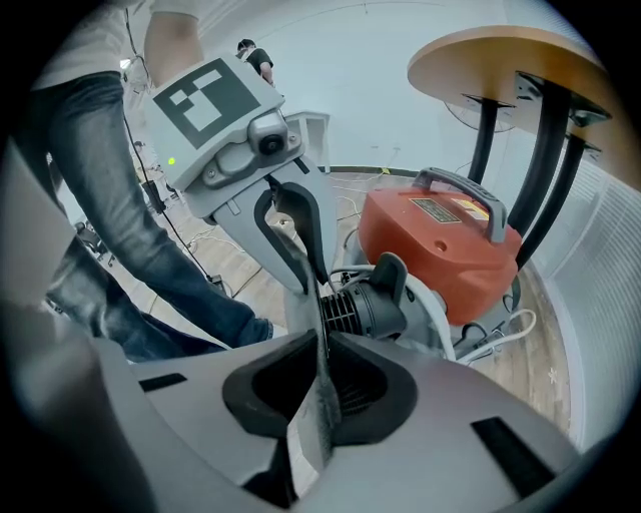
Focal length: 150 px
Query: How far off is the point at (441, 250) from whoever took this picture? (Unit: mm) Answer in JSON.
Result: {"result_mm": 105}
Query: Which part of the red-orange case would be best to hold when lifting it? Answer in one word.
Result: Handle
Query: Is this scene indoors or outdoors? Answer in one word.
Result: Indoors
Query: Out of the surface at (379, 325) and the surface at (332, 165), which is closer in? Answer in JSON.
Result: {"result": "surface at (379, 325)"}
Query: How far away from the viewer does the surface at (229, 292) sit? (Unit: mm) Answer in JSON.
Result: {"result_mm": 651}
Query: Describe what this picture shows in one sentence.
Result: A wide-angle view over gripper jaws shows another gripper device with a black and white square marker, a red-orange case with a grey handle, a round wooden table, and a person in jeans standing on the left.
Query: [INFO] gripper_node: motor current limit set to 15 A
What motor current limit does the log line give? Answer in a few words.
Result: 15 A
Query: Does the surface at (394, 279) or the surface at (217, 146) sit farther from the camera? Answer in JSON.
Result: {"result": "surface at (394, 279)"}
